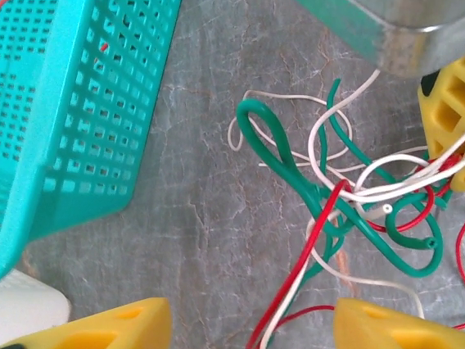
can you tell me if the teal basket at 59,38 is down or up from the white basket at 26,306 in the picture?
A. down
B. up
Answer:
B
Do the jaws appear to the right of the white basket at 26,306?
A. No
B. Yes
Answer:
B
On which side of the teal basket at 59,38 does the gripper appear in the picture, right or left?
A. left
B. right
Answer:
B
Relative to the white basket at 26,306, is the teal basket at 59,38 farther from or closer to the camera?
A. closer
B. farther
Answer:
A
